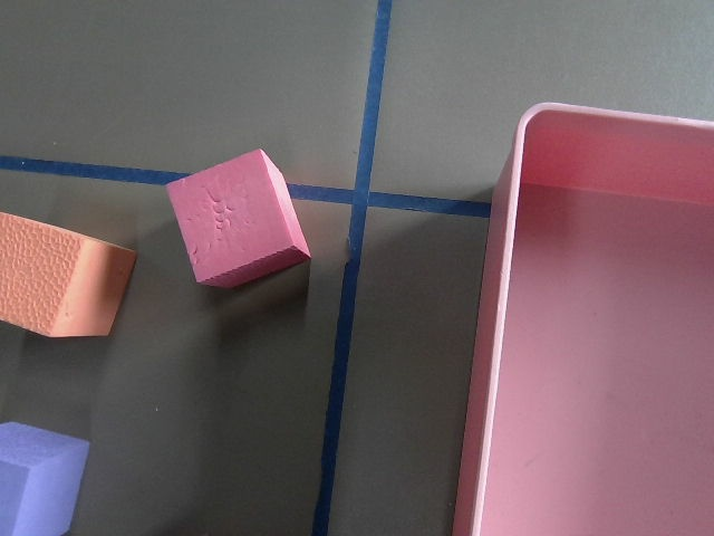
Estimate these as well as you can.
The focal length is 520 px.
lens-to-point (531, 175) distance (cm) ... 33
estimated depth of point (364, 66) (cm) ... 36
line length point (548, 462) to point (83, 364) (cm) ... 32
estimated depth of point (494, 36) (cm) ... 36
point (623, 315) z-depth (cm) ... 33
point (572, 165) or point (83, 364) farther away ... point (83, 364)
